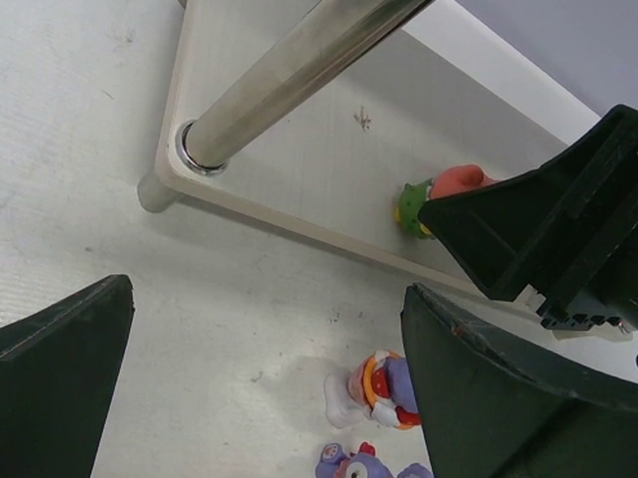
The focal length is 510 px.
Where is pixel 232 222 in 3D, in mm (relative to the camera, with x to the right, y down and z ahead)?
(-57, -11, 333)

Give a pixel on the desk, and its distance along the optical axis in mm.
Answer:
(1, 111), 257 mm

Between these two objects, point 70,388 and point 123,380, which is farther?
point 123,380

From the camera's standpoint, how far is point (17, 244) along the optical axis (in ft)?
0.805

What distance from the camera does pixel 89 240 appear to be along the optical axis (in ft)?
0.883

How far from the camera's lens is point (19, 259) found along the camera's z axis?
0.244 metres

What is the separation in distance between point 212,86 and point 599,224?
200mm

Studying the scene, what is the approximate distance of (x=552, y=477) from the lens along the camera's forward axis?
0.223 ft

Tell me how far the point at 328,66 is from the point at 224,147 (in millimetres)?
75

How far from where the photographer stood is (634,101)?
31.19 inches

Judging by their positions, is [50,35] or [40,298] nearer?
[40,298]

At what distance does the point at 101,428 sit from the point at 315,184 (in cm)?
19.9

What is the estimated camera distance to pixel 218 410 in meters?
0.291

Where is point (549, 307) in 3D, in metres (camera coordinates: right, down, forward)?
(0.102, 0.030, 0.231)

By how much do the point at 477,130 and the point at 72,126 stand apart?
0.319 meters

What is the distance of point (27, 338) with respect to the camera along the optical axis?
0.091 metres

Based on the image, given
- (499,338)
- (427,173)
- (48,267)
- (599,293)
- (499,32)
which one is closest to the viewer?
(499,338)

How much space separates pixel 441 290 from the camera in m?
0.454
